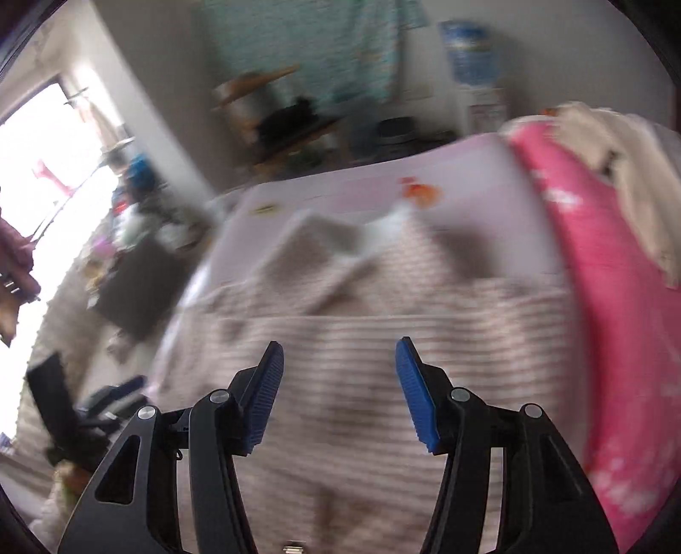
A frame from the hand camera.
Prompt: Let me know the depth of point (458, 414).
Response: 6.7 cm

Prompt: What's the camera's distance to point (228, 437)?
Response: 6.4 cm

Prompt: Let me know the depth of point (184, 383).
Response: 28.5 cm

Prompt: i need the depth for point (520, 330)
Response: 17.8 cm

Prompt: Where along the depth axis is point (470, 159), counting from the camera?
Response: 35.5 cm

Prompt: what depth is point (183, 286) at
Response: 135.5 cm

